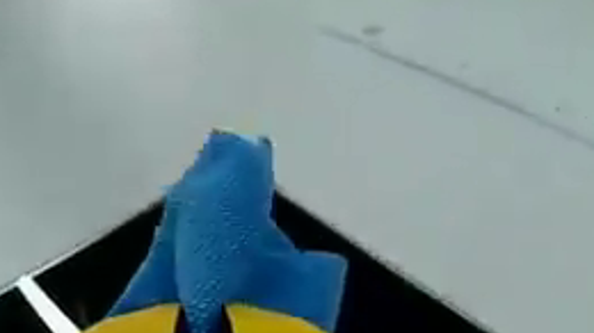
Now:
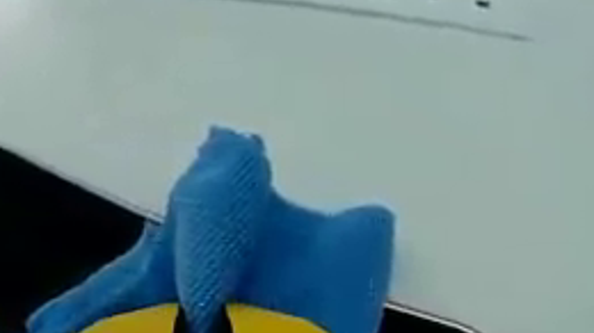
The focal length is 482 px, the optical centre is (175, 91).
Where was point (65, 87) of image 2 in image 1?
[299, 124]
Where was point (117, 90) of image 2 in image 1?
[350, 140]
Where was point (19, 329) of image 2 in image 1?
out of view
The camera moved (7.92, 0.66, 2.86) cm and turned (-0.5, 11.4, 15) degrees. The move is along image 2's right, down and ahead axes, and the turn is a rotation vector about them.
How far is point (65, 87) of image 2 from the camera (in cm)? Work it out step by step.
Match in image 1: (299, 124)
Lens distortion: small
Corrected for the turn = (299, 124) rotated by (0.5, -11.4, -15) degrees = (205, 99)
Disparity in x = 205 − 65 = 140 px
Pixels from centre = 205 − 175 = 30 px
Depth = (focal length × move right − pixels from centre × move ahead) ÷ disparity = (482 × 7.92 − 30 × 2.86) ÷ 140 = (3817.44 − 85.8) ÷ 140 = 3731.64 ÷ 140 = 26.7 cm
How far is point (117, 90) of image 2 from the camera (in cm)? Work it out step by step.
Match in image 1: (350, 140)
Lens distortion: too large to triangulate
Depth by eye ≈ 24.5 cm
